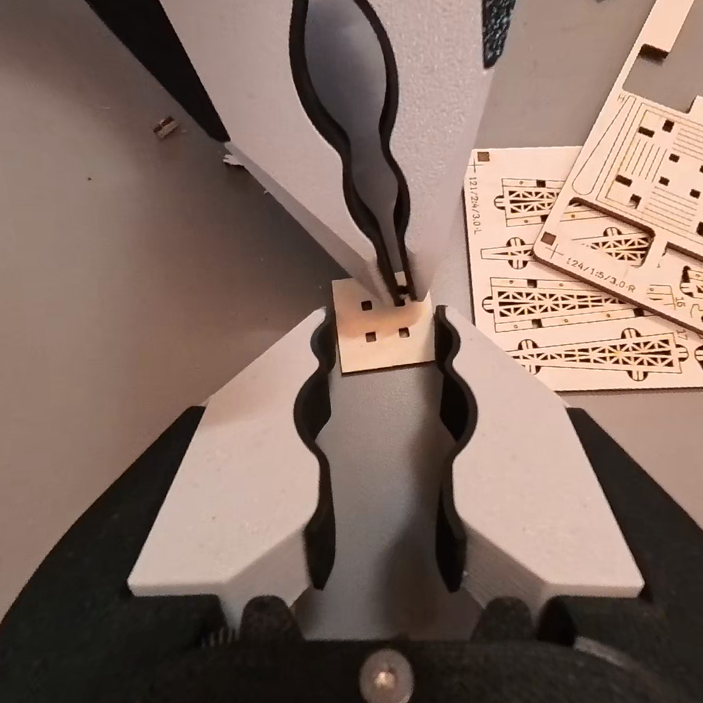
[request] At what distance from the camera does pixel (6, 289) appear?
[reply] About 16.9 centimetres
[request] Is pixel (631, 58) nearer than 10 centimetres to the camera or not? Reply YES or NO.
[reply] NO
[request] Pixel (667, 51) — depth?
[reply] About 17.0 centimetres
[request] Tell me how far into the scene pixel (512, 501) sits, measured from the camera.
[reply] About 7.2 centimetres
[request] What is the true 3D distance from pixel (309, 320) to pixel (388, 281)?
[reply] About 2.8 centimetres
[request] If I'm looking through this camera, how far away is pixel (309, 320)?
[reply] About 12.2 centimetres
